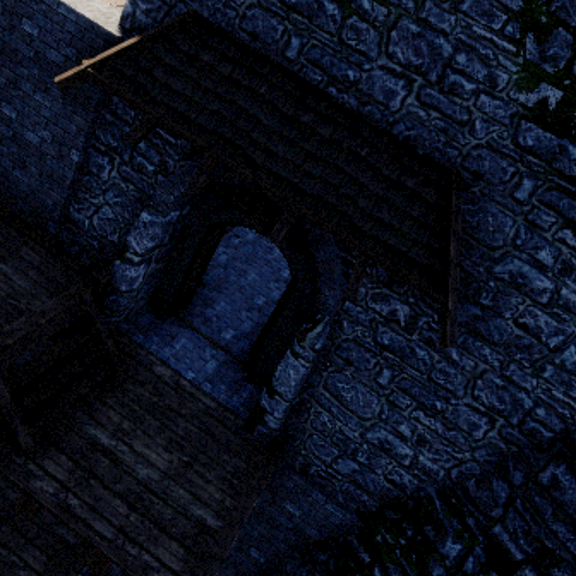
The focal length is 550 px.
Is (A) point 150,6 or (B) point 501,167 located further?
(A) point 150,6

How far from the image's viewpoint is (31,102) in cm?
875

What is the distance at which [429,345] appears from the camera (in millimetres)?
8064

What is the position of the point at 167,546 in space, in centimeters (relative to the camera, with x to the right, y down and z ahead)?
(-153, 324, 790)

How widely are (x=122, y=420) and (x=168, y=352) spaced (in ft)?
5.43

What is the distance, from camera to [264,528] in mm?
10767

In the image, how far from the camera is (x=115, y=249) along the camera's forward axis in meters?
9.53

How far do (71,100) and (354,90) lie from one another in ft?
15.0

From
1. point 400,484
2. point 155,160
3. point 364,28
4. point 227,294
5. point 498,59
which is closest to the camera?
point 498,59

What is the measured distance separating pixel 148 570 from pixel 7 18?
8.12 meters

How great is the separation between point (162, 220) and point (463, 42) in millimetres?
5270

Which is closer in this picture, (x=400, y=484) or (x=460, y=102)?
(x=460, y=102)

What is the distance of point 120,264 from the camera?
9.30 m

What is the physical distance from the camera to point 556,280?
22.9 ft

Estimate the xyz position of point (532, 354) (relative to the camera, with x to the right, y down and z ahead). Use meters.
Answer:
(3.33, 0.84, 7.53)

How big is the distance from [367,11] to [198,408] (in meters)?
6.78

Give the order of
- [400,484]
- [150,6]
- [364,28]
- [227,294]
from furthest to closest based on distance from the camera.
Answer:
[227,294], [400,484], [150,6], [364,28]

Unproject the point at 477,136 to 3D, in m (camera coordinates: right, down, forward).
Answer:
(2.38, -1.91, 6.54)

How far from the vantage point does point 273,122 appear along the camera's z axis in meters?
7.06

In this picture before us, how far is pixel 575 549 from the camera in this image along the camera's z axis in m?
7.73

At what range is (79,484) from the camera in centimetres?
797

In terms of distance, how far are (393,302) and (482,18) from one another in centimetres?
401

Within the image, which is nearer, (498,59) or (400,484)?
(498,59)
